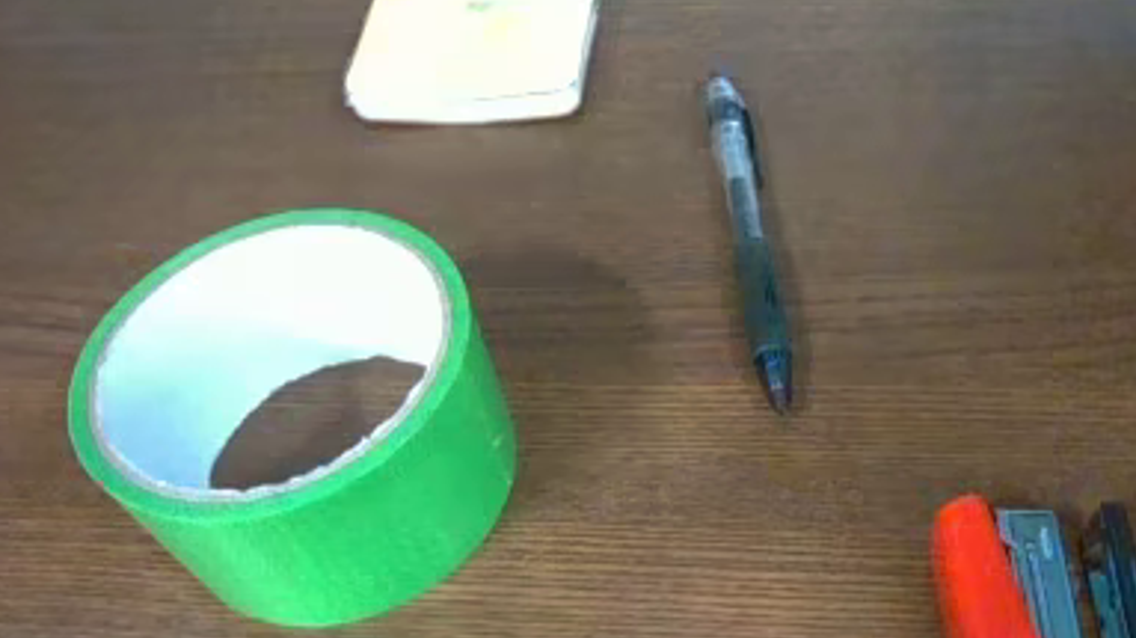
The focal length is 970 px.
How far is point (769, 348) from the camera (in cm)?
25.5
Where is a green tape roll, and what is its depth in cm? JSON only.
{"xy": [312, 292], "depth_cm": 24.6}
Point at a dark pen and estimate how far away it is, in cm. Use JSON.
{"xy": [728, 120], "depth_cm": 31.3}
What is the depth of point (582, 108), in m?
0.33
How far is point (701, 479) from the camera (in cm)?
24.2
